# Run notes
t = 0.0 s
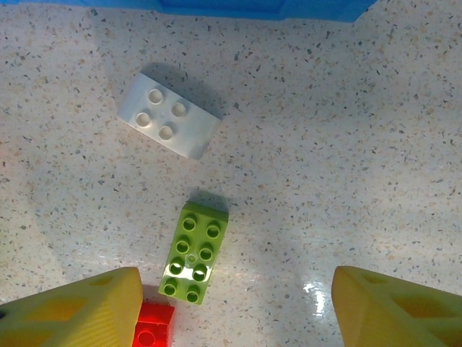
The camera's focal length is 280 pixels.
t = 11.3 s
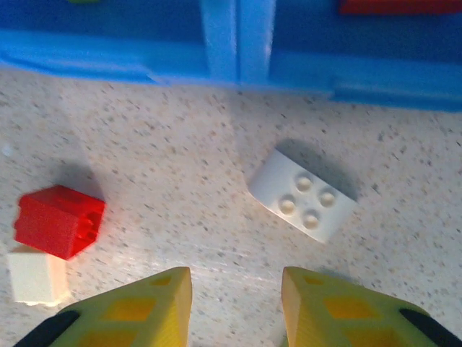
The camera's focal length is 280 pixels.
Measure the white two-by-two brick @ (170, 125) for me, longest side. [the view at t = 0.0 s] 2.3 inches
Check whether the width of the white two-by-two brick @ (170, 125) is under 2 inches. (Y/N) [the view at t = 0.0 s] Y
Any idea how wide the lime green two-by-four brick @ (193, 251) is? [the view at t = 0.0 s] 1.2 inches
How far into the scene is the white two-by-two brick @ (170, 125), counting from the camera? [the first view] 6.8 inches
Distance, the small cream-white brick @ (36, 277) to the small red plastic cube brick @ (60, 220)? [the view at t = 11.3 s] 2.5 inches
